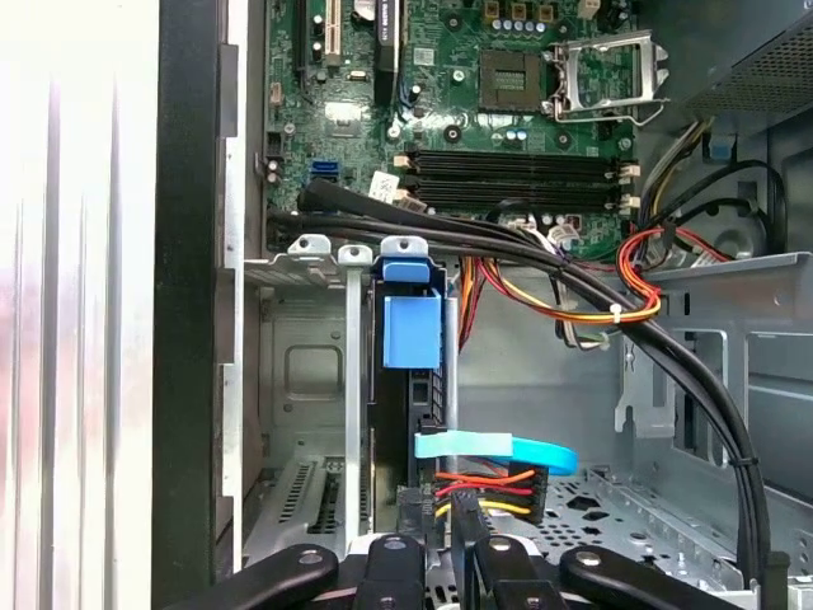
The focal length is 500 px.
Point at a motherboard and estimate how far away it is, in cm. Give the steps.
Pixel: (413, 102)
Edge pixels: (266, 129), (633, 129)
Size in pixels = 633 - 266 = 367 px
Actual size ≈ 24.5 cm
Depth = focal length × actual size / size in pixels = 500 × 24.5 / 367 = 33.4 cm
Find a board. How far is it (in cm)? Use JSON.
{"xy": [325, 120], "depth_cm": 32.2}
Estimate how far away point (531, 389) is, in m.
0.352
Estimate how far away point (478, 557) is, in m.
0.108
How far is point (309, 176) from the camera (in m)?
0.320
